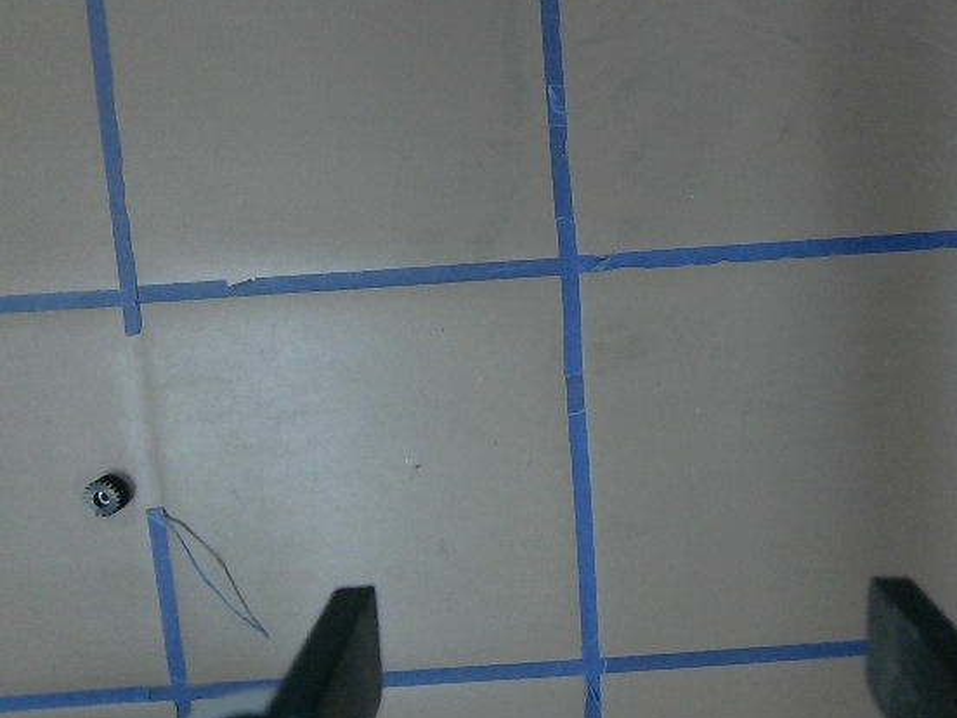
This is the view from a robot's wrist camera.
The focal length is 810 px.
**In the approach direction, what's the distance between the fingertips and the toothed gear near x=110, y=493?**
0.288 metres

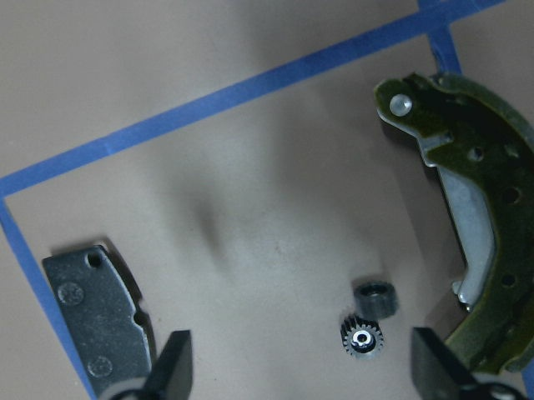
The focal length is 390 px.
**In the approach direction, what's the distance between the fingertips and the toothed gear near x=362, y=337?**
0.048 metres

